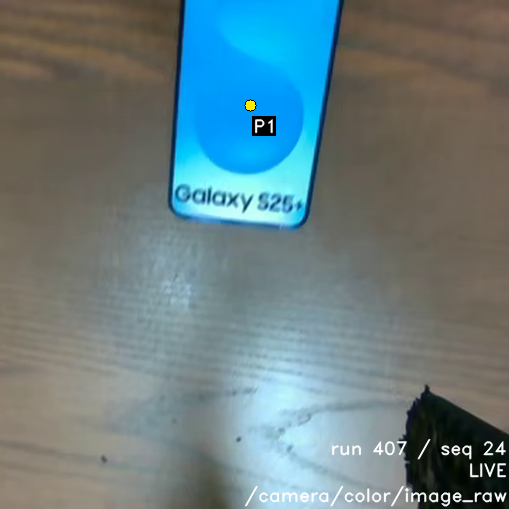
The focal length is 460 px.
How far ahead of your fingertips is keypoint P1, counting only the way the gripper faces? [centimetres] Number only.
16.6
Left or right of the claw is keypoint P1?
right
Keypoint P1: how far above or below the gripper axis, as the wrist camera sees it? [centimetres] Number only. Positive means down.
-3.9
